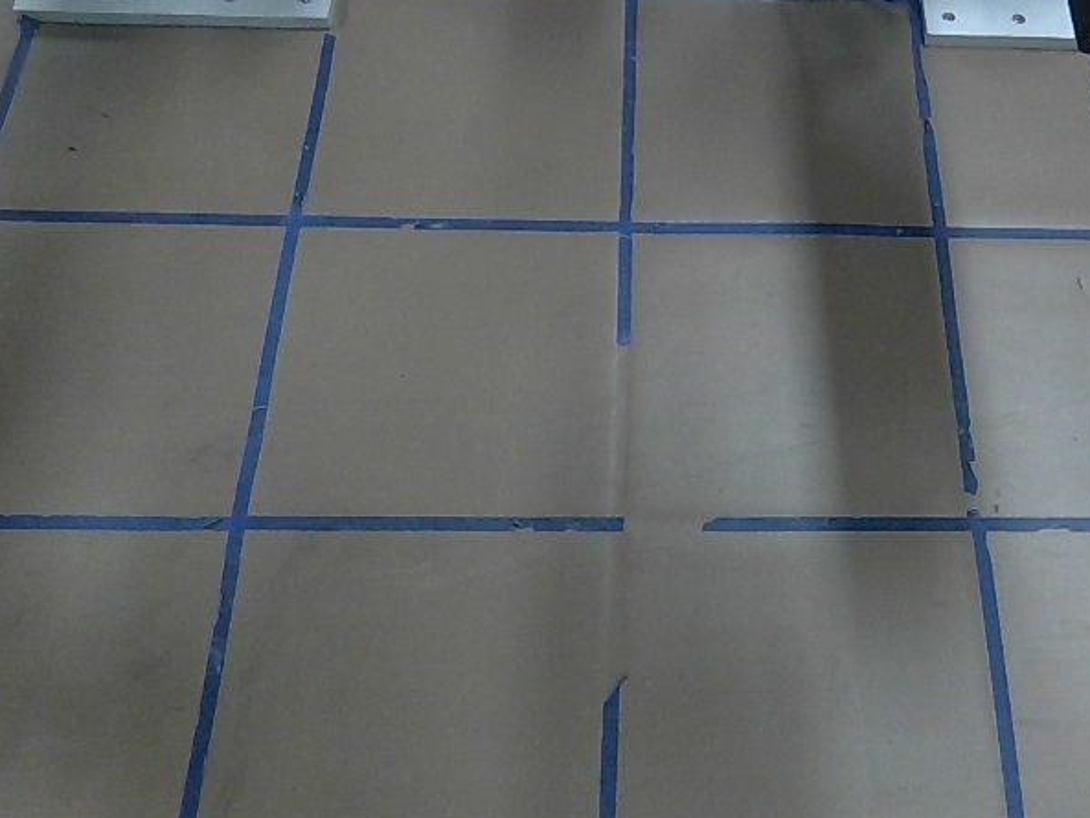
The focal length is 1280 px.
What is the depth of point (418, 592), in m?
0.827
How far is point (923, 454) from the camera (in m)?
0.889
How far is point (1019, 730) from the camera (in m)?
0.798
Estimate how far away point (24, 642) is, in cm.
79.8
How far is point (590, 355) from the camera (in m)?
0.914
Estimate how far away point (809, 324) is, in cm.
93.8
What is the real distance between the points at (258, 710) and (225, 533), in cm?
12.0
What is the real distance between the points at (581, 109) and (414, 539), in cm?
37.8
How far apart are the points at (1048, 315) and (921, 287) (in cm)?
9.6
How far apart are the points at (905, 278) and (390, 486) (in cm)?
39.9
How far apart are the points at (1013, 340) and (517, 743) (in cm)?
44.7
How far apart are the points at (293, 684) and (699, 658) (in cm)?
25.2
